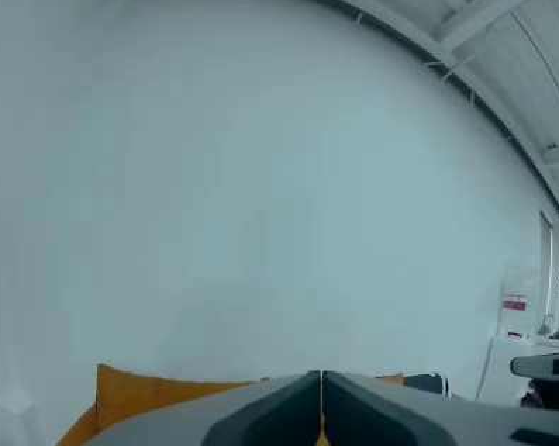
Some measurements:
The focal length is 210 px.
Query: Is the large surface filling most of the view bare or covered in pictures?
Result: Bare
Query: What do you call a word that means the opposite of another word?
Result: An antonym
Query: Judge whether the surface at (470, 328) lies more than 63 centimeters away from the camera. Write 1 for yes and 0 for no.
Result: 1
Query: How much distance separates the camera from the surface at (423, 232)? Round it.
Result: 86 centimeters.
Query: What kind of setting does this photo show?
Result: It shows an indoor space with a high ceiling and exposed beams.
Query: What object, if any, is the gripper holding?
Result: Nothing that can be seen
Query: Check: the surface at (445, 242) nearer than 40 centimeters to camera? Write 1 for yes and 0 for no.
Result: 0
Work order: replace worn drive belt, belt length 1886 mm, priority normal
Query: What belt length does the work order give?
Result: The work order gives a belt length of 1886 mm.
